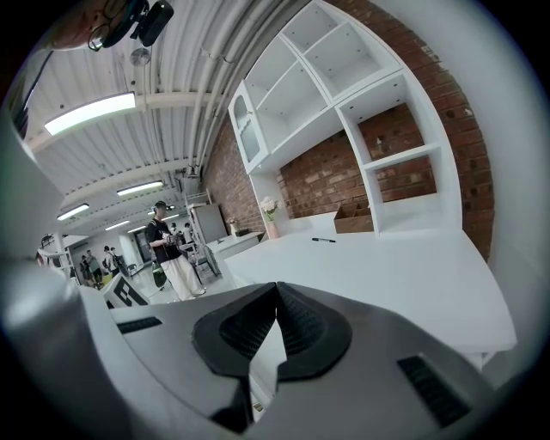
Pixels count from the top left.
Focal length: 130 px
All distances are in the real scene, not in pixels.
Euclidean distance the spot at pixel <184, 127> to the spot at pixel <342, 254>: 299.6 cm
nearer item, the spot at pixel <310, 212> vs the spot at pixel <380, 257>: the spot at pixel <380, 257>
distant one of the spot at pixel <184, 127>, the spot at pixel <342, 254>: the spot at pixel <184, 127>
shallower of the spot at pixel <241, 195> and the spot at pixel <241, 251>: the spot at pixel <241, 251>
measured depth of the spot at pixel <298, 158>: 91.9 cm
